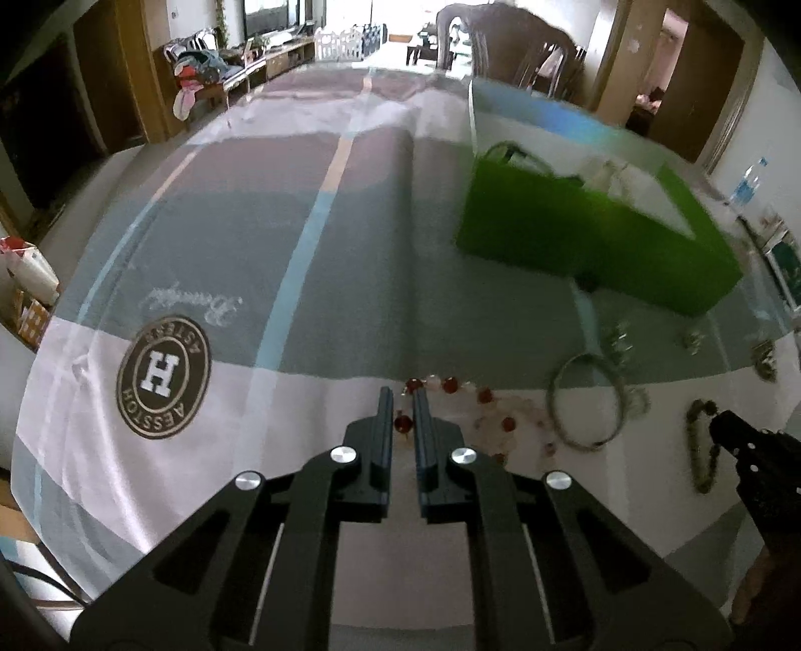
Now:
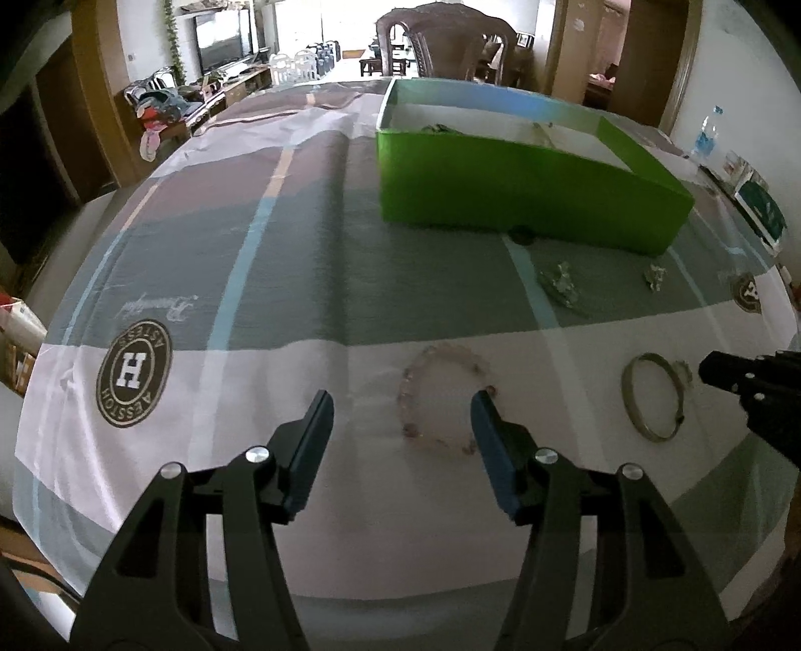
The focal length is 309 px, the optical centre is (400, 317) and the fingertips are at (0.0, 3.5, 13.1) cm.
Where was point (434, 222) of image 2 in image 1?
[507, 255]
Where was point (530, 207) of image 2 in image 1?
[599, 256]
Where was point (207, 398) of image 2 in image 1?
[253, 424]
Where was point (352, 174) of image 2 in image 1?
[418, 180]
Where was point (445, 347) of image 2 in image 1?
[514, 399]
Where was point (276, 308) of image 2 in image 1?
[336, 330]
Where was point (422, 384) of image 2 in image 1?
[490, 435]
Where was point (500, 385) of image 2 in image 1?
[560, 444]
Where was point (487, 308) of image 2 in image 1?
[553, 360]
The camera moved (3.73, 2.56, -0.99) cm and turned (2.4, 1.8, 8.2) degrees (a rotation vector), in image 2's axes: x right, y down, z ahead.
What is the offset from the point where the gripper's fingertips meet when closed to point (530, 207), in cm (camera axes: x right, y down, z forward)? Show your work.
In image 1: (599, 256)
Lens distortion: too large to triangulate
Estimated depth ~ 19.9 cm
Right of the camera ~ 9.4 cm
Down from the camera ~ -7.9 cm
Offset = (right, down, depth) - fingertips = (9.4, -7.9, 19.9) - (0.0, 3.5, 13.1) = (9.4, -11.4, 6.8) cm
If I closed now, would that point be between the fingertips? no
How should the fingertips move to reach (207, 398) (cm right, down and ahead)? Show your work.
In image 1: (253, 424)
Lens distortion: significant, but it mostly cancels in the depth
Corrected for the turn = (253, 424) rotated by (-2.4, -1.8, -8.2) degrees = (257, 462)
Disparity in y = 462 - 398 = 64 px
Pixels from centre = 462 - 317 = 145 px
Depth = (focal length * move down - pixels from centre * move ahead) / disparity = (309 * 2.56 - 145 * (-0.99)) / 64 = (791.04 - (-143.55)) / 64 = 934.59 / 64 = 14.6 cm
Right of the camera ~ -11.0 cm
Down from the camera ~ 4.6 cm
Offset = (right, down, depth) - fingertips = (-11.0, 4.6, 14.6) - (0.0, 3.5, 13.1) = (-11.0, 1.1, 1.5) cm
If I closed now, would that point be between the fingertips? no
